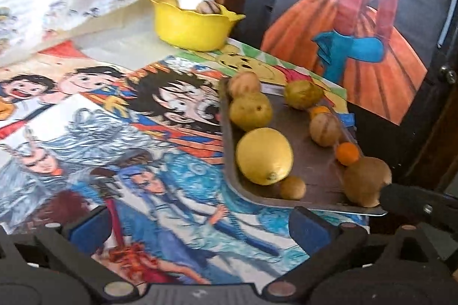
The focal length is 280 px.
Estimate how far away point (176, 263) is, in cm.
18.4
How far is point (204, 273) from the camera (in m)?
0.183
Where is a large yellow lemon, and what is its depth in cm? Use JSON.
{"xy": [264, 155], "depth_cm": 25.3}
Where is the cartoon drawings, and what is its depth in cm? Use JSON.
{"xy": [55, 151], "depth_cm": 24.1}
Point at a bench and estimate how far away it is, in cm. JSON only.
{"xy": [122, 39], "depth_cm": 56.8}
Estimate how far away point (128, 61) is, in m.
0.473
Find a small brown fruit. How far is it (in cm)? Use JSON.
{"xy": [292, 188], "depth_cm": 25.3}
